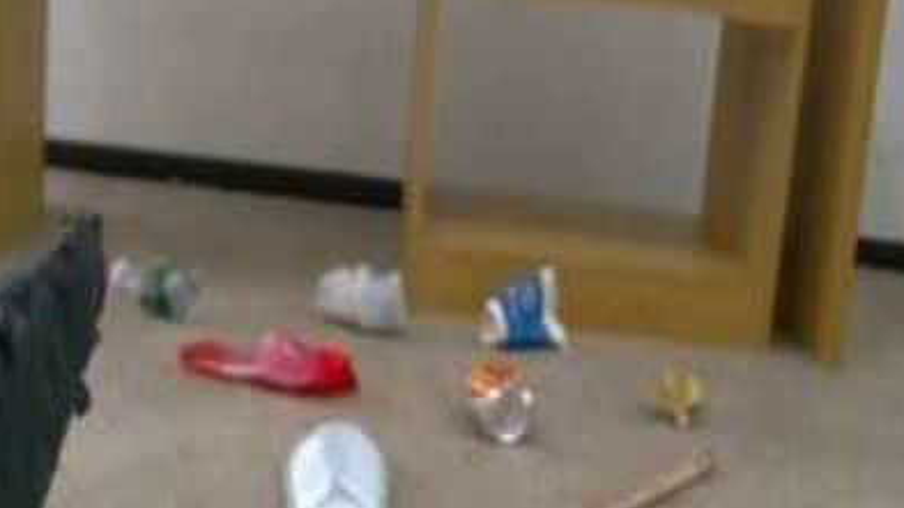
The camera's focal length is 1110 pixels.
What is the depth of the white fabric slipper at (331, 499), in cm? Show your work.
True span ~ 9.7 cm
Edges: (288, 501), (387, 498)
Span in pixels = sqrt((387 - 288)**2 + (501 - 498)**2) = 99 px
Depth = focal length * true span / span in pixels = 1110 * 9.7 / 99 = 108.8 cm
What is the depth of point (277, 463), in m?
1.184
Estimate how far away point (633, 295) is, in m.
1.705
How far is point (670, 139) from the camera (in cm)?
228.2
